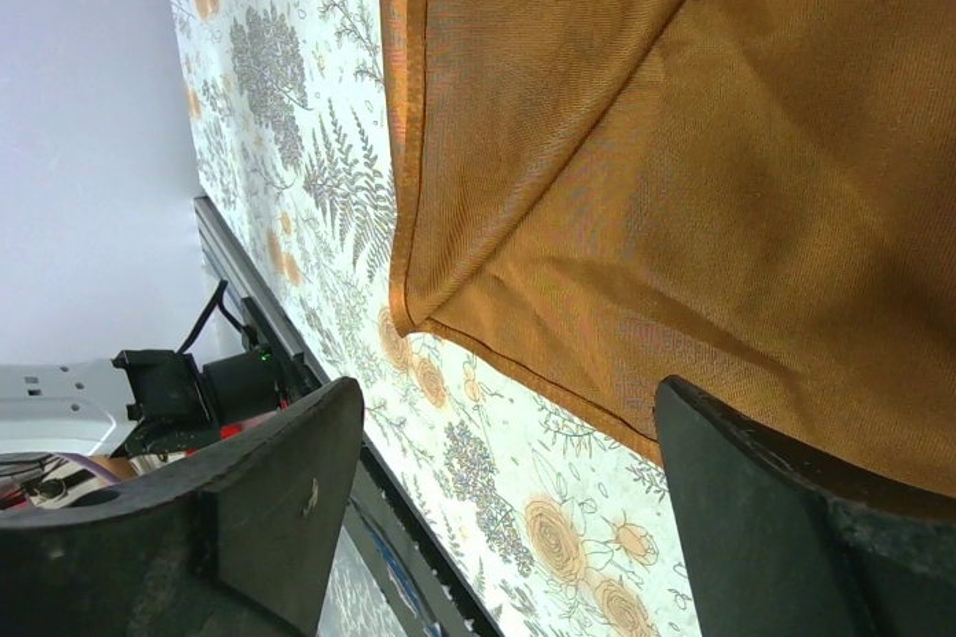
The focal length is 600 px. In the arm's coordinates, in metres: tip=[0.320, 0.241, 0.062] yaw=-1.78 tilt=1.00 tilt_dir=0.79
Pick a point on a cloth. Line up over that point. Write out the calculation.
Cloth: at (742, 173)
Going straight down, the gripper lands at: (651, 331)
Gap right in the image ~ 0.024 m
Gap up in the image ~ 0.050 m
Image right, in the arm's axes = (cos(yaw), sin(yaw)) = (cos(-1.78), sin(-1.78)) = (-0.208, -0.978)
Image up, in the arm's axes = (-sin(yaw), cos(yaw)) = (0.978, -0.208)
Move = gap right * image right + gap up * image up = 0.024 * (-0.208, -0.978) + 0.050 * (0.978, -0.208) = (0.044, -0.034) m
Goal = tip + move = (0.320, 0.241) + (0.044, -0.034) = (0.364, 0.207) m
Length of the move = sqrt(0.044**2 + (-0.034)**2) = 0.056 m
Lined up before the move (within 0.02 m)? 0.056 >= 0.02, so no
